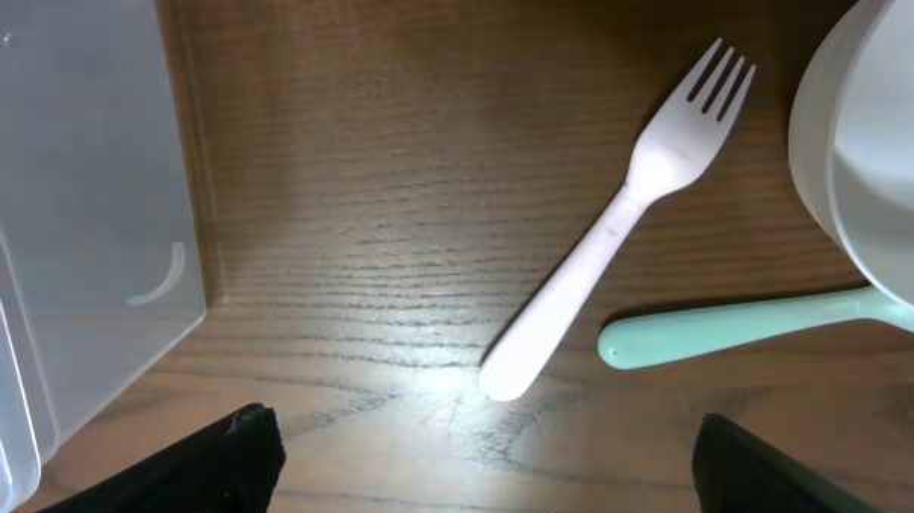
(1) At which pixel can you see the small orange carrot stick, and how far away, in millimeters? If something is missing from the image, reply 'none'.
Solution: none
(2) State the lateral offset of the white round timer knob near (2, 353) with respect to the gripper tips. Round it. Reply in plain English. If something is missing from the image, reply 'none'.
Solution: none
